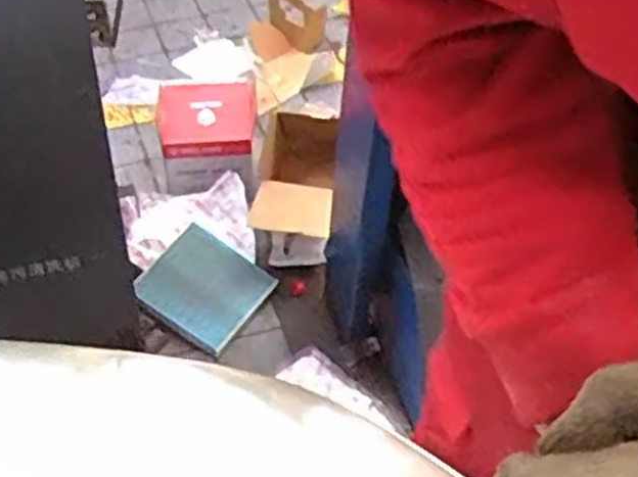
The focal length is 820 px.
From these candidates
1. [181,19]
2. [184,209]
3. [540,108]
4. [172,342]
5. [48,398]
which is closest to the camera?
[540,108]

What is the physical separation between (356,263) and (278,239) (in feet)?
1.139

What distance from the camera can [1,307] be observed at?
4.366 ft

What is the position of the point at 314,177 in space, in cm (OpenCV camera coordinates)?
(-1.4, -13.5, 184.3)

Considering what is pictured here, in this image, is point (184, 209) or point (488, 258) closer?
point (488, 258)

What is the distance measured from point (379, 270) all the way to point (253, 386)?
0.901 metres

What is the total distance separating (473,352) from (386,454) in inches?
5.04

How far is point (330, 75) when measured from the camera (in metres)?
2.228

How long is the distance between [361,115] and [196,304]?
529 mm

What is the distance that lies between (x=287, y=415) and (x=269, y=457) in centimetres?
3.4

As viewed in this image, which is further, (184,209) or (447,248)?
(184,209)

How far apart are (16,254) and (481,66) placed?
3.657 feet

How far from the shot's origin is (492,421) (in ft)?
2.165

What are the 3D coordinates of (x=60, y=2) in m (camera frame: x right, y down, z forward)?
(-0.339, -0.310, 1.056)

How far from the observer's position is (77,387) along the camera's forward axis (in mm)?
544

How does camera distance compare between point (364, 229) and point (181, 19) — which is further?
point (181, 19)

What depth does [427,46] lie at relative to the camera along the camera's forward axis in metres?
0.366

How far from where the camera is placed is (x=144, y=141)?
2071 mm

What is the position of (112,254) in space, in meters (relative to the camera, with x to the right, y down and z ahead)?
(-0.367, 0.028, 1.423)

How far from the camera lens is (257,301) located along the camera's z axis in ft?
5.520

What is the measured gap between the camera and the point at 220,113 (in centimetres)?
184.2

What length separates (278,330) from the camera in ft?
5.463

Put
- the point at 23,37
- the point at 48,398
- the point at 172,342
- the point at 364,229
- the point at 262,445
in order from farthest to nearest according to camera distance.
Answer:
the point at 172,342, the point at 364,229, the point at 23,37, the point at 262,445, the point at 48,398
